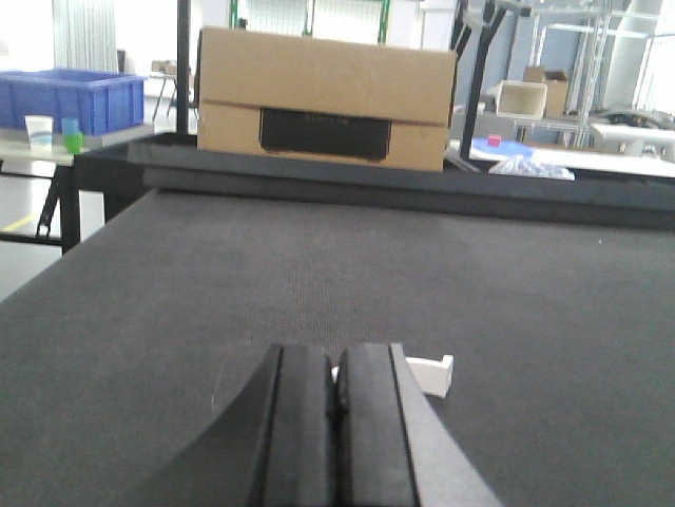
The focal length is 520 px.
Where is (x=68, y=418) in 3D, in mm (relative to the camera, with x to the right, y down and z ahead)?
(-171, 125, 350)

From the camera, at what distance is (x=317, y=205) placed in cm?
96.1

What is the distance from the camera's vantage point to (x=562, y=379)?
45.2 cm

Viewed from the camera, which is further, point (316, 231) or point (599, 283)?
point (316, 231)

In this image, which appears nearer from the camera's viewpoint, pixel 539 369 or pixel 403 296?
pixel 539 369

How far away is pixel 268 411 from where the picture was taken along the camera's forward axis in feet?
0.293

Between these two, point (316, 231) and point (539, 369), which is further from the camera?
point (316, 231)

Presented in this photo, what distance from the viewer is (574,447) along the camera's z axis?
36.7cm

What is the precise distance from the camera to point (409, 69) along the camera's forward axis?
0.945m

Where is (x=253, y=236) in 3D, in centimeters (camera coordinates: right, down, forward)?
(-10.5, 0.7, 75.7)

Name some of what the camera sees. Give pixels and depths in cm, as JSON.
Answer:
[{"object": "white cup", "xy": [40, 129], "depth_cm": 140.1}, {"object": "blue plastic bin", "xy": [69, 95], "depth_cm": 144.6}]

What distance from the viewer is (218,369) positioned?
16.59 inches

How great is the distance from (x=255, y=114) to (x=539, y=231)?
1.794 feet

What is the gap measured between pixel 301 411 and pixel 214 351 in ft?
1.238

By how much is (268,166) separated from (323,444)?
892mm

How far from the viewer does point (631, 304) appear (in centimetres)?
63.1

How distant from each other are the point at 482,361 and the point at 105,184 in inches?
43.10

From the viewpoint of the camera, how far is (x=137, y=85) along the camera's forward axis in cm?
174.3
